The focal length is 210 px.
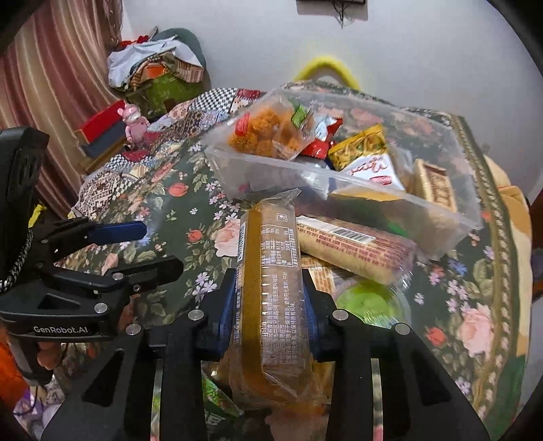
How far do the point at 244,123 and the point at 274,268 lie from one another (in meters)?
0.12

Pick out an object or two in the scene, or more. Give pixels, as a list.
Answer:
- clear plastic bin (437,204)
- green-lidded cup (366,302)
- long red-printed biscuit pack (356,248)

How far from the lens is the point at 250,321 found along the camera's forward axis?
0.08m

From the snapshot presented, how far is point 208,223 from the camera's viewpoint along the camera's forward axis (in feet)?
0.76

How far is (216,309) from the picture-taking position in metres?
0.08

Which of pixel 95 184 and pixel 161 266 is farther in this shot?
pixel 95 184

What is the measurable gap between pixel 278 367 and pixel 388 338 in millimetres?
45

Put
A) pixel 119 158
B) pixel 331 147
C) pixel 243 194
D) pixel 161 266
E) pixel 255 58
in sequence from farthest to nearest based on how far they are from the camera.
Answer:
pixel 255 58 > pixel 119 158 > pixel 243 194 > pixel 331 147 > pixel 161 266

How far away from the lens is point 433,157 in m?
0.21

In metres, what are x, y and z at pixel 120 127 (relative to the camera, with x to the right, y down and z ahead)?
(-0.690, -0.468, 0.749)

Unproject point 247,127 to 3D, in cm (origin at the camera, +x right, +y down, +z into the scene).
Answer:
(-1.5, -8.2, 16.2)

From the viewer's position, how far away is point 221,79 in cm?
128.3

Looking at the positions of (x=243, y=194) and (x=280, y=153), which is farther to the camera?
(x=243, y=194)

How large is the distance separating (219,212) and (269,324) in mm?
172

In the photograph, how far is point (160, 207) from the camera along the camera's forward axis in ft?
0.84

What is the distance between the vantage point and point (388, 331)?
0.07 metres

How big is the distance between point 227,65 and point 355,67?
872 millimetres

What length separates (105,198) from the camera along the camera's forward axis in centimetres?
53.8
